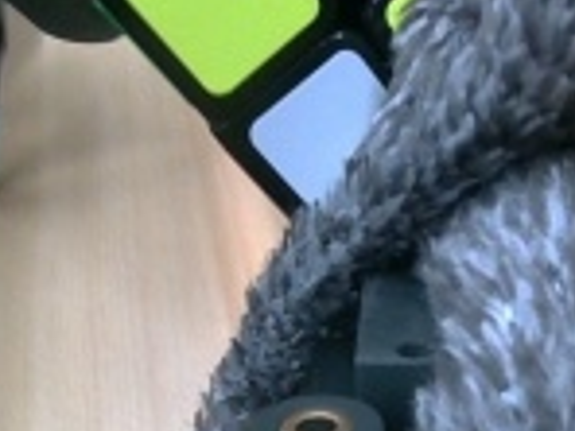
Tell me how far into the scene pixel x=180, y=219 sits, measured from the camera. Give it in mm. 290 millimetres.
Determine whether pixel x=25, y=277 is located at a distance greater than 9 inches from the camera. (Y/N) Y.
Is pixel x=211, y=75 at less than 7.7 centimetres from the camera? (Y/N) N.
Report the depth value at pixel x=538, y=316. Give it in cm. 7.2 centimetres.
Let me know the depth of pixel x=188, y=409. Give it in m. 0.230 metres.
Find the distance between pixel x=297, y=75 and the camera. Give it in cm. 11.4 centimetres.
